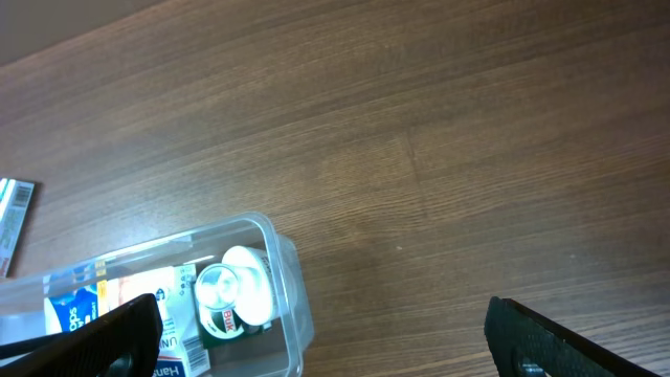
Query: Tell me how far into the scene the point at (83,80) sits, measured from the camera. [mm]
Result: 454 mm
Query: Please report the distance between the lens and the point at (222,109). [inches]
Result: 15.9 in
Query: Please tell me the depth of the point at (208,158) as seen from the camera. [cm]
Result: 39.2 cm
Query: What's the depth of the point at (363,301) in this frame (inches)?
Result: 12.8 in
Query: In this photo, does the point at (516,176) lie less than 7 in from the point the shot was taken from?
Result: No
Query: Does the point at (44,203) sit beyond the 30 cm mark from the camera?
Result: Yes
